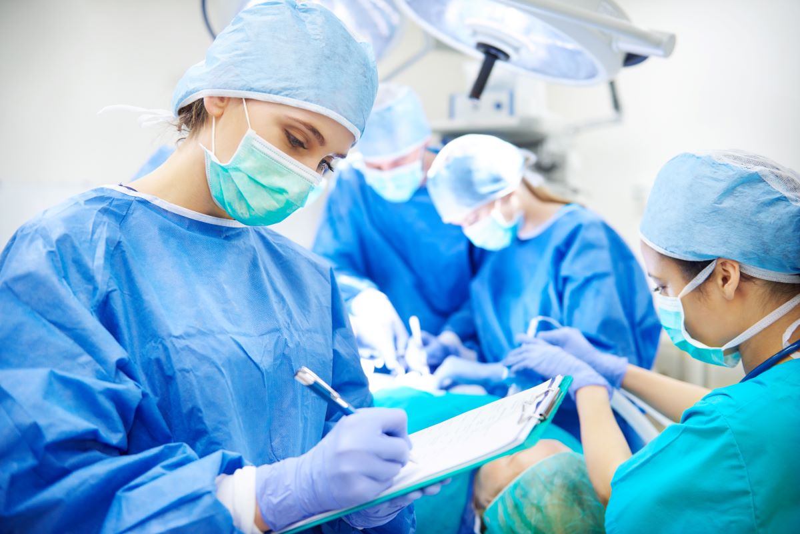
Which would the camera see as farther away: the blue latex glove at x=551, y=365 or the green surgical mask at x=259, y=180? The blue latex glove
